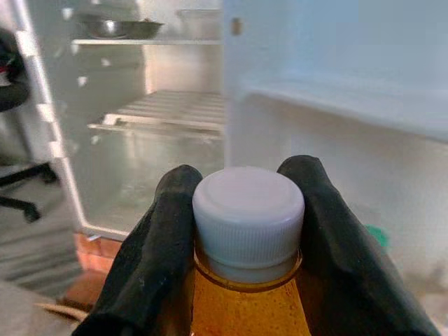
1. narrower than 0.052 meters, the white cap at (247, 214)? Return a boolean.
true
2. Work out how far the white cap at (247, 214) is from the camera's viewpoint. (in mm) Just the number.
64
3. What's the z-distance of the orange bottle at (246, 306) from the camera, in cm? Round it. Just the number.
7
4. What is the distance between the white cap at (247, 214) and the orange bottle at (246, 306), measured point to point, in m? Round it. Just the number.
0.03
